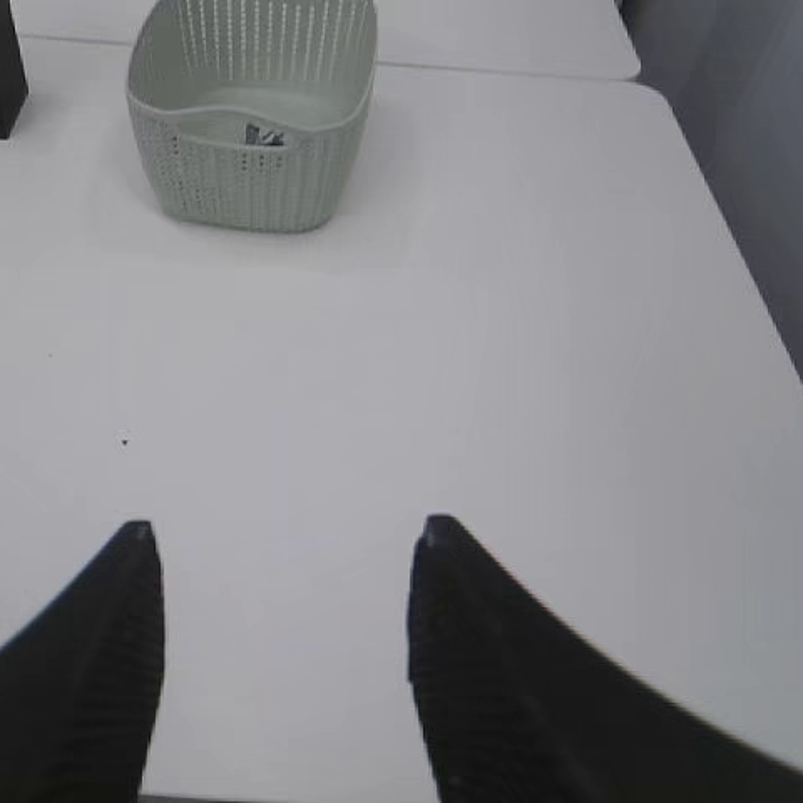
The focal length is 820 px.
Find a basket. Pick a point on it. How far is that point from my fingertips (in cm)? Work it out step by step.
Where the fingertips would meet: pixel (282, 541), depth ≈ 12.1 cm
Basket: pixel (248, 91), depth ≈ 66.6 cm
Forward = object depth − fingertip depth = 66.6 − 12.1 = 54.5 cm
Right of the fingertips ≈ -3.3 cm
Down from the fingertips ≈ -25.0 cm
Total distance = √(forward² + right² + down²) = √(54.5² + (-3.3)² + (-25.0)²) = 60.1 cm
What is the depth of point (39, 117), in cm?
63.3
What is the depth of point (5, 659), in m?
0.082
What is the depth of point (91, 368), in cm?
47.3
